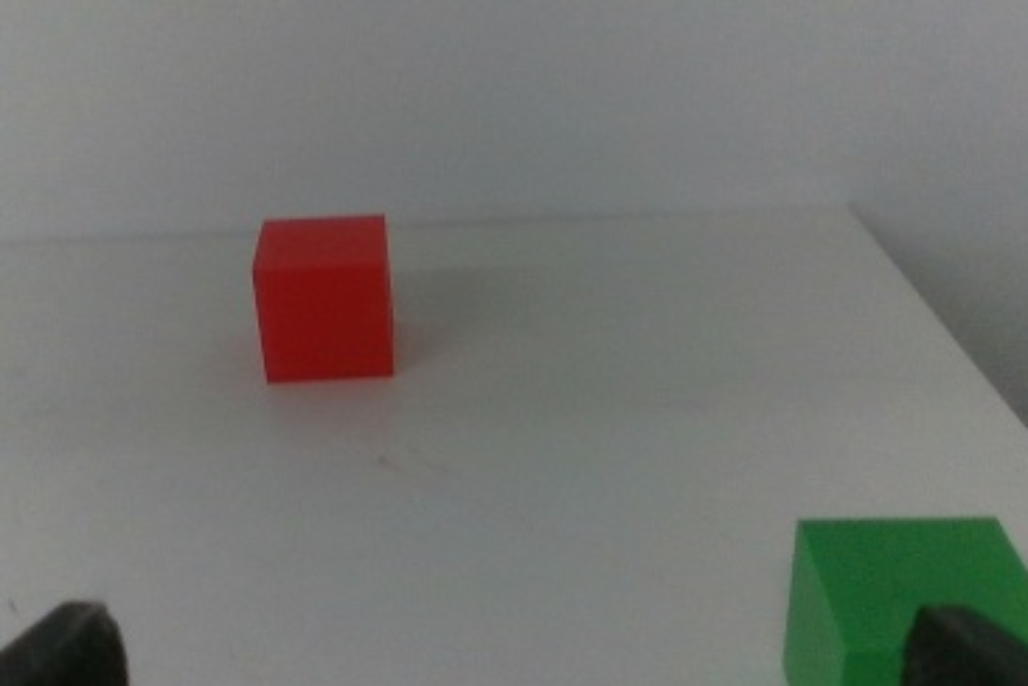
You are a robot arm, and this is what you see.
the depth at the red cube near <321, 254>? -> About 19.6 inches.
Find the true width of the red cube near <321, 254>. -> About 2.0 inches.
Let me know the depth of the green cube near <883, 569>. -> About 12.1 inches.
